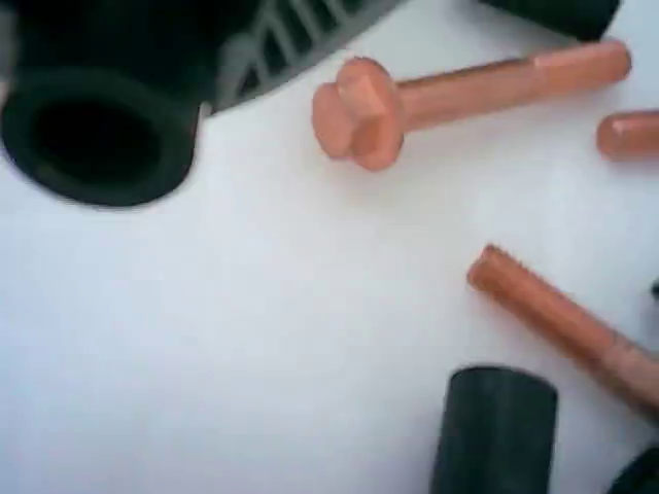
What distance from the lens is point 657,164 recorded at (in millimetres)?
176

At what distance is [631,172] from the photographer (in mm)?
178

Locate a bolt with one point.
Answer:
(464, 87)

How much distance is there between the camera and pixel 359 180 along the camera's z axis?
0.186 meters

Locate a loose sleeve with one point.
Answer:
[494, 432]

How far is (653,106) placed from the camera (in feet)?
0.549

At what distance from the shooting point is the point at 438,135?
175 mm

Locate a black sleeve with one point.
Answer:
(98, 134)
